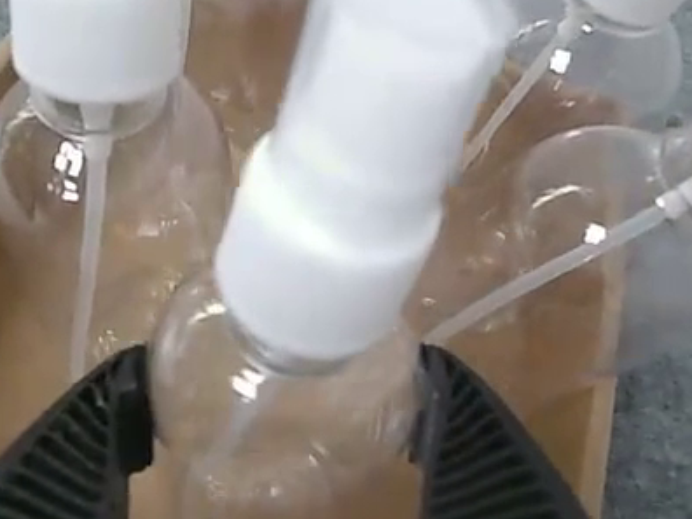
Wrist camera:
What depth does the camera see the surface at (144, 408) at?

112 millimetres

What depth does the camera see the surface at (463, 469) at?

100 millimetres

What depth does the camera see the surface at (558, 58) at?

156 millimetres

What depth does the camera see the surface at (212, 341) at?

107 millimetres

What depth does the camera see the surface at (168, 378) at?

111 millimetres

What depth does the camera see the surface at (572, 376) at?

179 millimetres

